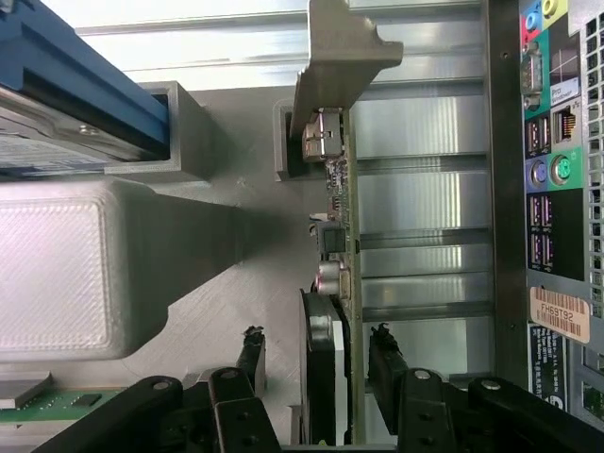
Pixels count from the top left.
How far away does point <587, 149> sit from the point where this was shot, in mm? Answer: 140 millimeters.
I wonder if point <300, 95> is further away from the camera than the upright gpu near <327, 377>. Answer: Nope.
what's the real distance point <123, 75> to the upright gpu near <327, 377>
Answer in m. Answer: 0.120 meters.
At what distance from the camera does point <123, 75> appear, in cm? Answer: 12.1 centimeters.
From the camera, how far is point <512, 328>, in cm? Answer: 18.5 centimeters.
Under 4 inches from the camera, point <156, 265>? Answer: Yep.
